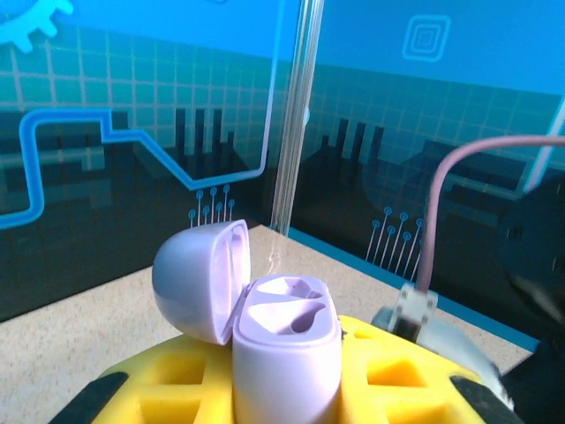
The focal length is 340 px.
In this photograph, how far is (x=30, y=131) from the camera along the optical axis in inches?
17.43

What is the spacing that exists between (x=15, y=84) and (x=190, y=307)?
0.504 metres

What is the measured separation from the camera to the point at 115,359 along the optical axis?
1.484 ft

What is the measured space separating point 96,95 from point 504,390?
22.05 inches

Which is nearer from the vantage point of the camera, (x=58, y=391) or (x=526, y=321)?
(x=58, y=391)

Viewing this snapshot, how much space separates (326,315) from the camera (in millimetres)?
67

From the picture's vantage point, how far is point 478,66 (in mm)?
591

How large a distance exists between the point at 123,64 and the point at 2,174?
22.2 cm

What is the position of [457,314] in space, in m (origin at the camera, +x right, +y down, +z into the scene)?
(0.341, 0.199, 0.662)

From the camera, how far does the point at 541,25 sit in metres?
0.528

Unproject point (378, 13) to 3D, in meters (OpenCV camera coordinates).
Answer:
(0.190, -0.392, 0.676)

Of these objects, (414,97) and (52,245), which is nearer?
(52,245)

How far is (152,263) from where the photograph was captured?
0.663 meters

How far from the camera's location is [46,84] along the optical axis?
1.441ft

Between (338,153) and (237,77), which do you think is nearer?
(237,77)

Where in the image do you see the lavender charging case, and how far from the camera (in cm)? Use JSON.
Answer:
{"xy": [288, 353], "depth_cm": 5.3}

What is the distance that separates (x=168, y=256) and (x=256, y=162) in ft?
2.482

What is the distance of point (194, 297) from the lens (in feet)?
0.186
